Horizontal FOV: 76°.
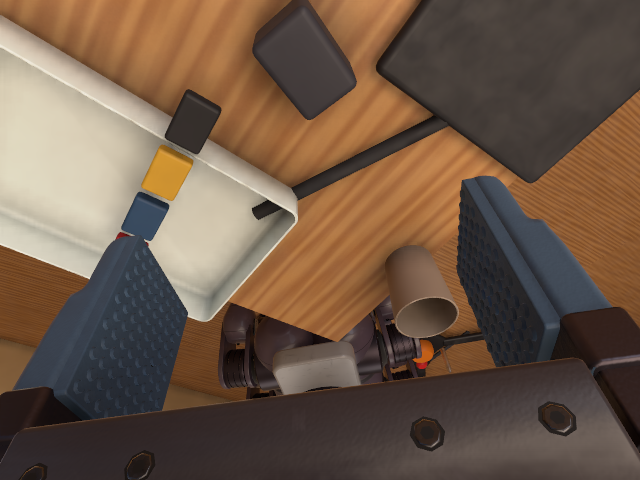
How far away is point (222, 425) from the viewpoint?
6.4 centimetres

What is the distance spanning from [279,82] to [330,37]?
0.052m

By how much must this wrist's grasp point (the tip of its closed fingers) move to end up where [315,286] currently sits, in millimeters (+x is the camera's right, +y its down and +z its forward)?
(-2, 56, 403)

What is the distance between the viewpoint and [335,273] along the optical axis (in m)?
0.521

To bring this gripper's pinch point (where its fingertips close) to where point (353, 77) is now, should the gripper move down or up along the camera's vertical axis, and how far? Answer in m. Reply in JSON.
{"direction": "up", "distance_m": 0.131}

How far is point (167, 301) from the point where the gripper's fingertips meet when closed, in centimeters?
4.8

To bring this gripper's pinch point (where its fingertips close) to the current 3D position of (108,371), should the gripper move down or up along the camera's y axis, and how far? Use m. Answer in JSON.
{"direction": "down", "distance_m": 0.027}

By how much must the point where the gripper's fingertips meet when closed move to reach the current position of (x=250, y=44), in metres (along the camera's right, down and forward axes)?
(-0.055, -0.169, 0.212)

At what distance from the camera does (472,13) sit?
323 millimetres

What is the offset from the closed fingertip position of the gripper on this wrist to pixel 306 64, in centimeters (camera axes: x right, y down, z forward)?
(-0.6, -13.6, 17.5)

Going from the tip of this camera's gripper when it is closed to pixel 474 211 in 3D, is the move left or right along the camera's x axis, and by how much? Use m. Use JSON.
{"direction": "right", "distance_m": 0.044}

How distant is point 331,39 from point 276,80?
0.052 metres

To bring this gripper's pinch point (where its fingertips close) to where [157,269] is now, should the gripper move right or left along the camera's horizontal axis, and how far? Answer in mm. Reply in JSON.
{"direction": "left", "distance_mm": 47}

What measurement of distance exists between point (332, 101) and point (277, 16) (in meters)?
0.076

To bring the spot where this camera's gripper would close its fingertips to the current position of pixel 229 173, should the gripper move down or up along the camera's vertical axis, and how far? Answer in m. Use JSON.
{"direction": "up", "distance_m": 0.065}

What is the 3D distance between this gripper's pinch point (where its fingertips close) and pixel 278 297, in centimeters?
42.1

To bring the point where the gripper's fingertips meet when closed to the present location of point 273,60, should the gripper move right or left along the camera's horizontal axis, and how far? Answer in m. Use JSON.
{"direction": "left", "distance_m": 0.031}

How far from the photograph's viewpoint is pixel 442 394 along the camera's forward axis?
0.062m

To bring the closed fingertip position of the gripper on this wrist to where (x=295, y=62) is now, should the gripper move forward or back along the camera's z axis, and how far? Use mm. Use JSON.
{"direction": "forward", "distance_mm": 173}

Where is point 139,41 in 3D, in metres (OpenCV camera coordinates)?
(-0.149, -0.163, 0.336)
